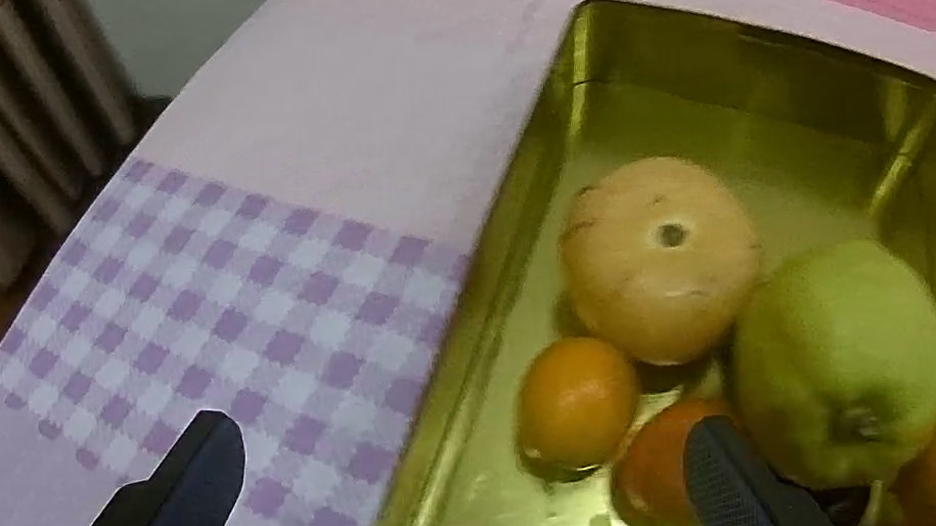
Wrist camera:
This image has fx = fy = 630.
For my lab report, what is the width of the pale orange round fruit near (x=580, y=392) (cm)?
3.4
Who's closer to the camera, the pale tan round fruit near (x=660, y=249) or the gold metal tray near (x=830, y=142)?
pale tan round fruit
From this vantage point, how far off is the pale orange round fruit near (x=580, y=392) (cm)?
17.0
